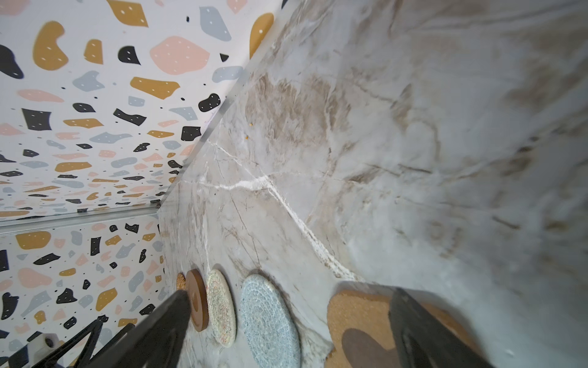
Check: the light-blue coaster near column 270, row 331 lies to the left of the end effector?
Yes.
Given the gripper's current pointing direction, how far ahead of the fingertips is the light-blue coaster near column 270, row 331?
About 0.066 meters.
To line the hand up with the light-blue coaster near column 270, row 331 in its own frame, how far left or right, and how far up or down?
0.018 meters to the left; 0.141 meters down.
